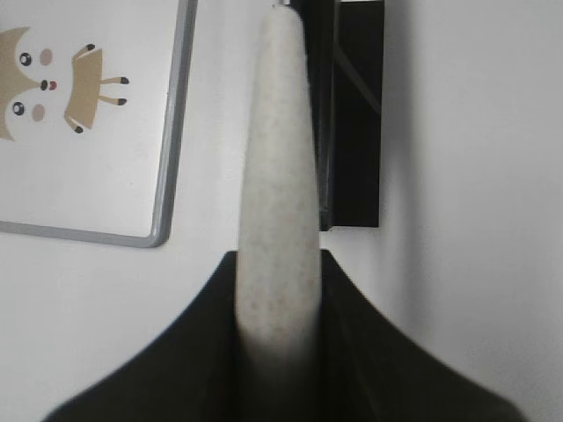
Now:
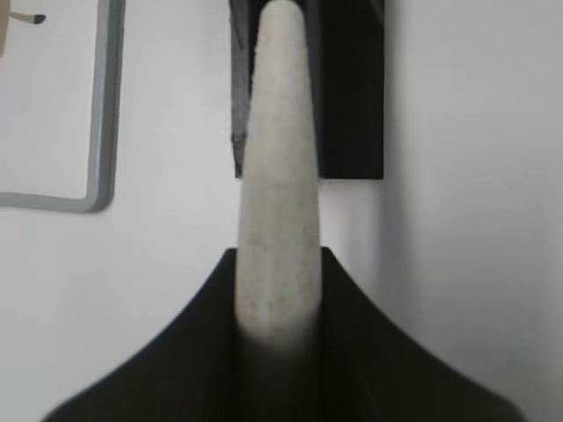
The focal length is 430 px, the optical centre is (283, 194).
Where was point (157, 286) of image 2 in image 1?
hidden
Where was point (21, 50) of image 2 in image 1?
[106, 124]
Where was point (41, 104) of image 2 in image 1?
[119, 164]
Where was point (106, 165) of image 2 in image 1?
[166, 212]
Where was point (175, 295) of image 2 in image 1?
hidden
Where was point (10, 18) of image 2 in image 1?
[99, 101]
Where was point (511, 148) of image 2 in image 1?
[473, 206]
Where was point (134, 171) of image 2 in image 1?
[186, 217]
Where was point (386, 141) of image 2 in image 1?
[380, 198]
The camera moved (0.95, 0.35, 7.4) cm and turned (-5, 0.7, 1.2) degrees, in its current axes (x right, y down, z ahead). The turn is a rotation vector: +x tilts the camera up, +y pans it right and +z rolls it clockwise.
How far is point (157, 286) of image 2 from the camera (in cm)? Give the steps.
Same point in image 1: hidden, so can't triangulate
Depth by eye ≈ 24.8 cm
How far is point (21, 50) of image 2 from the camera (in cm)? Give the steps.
Same point in image 1: (106, 124)
Lens distortion: small
Corrected for the turn = (106, 124) rotated by (5, -0.7, -1.2) degrees = (95, 88)
Shift in x = 95 - 21 = 74 px
Pixels from centre = 95 - 283 = -188 px
Depth = (focal length × move right - pixels from centre × move ahead) / shift = (430 × 0.95 - (-188) × 7.4) / 74 = (408.5 - (-1391.2)) / 74 = 1799.7 / 74 = 24.3 cm
